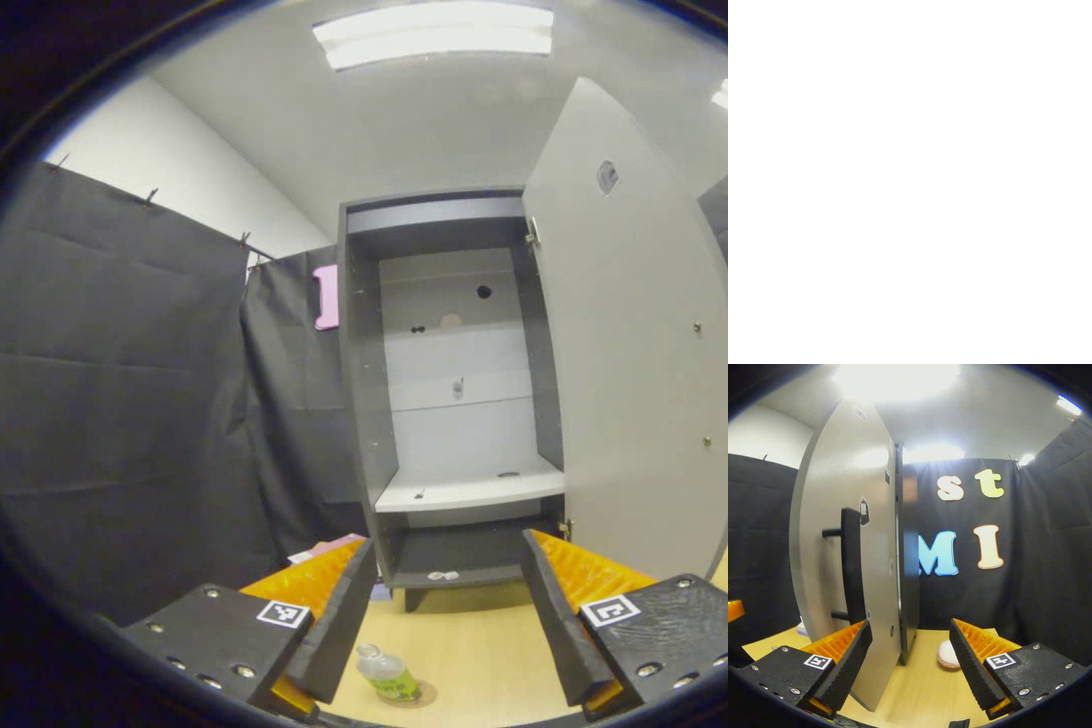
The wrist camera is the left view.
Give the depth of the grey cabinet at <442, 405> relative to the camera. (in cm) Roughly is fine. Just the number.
81
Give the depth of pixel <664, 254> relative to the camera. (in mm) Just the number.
168
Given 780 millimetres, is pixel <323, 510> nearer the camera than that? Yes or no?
No
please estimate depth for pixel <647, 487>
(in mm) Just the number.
214
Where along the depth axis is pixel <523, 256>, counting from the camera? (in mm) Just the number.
656
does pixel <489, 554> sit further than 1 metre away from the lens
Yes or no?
No
